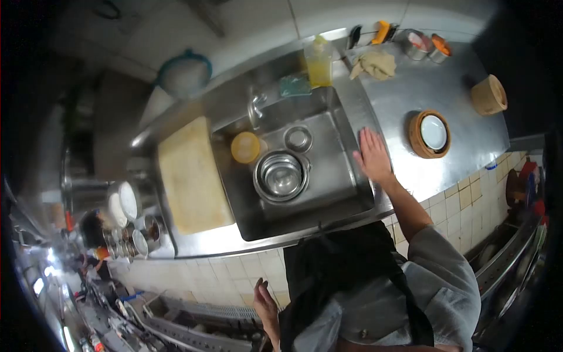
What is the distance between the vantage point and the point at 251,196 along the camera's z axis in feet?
2.955

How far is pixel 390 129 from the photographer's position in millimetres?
521

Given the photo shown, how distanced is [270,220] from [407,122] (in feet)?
2.453

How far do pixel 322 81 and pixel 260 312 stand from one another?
2.551ft

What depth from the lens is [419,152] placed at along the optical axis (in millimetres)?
475

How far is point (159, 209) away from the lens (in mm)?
757

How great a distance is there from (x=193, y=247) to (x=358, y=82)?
984 millimetres

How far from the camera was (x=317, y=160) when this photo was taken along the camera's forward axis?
886mm

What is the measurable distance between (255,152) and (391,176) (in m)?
0.554

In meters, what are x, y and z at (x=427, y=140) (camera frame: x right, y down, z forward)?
(0.468, -0.113, 0.439)

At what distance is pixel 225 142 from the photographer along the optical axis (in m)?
0.810

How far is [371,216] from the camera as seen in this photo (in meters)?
0.530

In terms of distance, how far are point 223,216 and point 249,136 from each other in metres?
0.358

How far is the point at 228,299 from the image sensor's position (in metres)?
1.883

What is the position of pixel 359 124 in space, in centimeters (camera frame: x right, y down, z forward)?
(25.2, -16.8, 54.4)

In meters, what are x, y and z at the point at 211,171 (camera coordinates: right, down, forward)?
(-0.273, -0.015, 0.652)

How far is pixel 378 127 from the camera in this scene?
0.529 metres
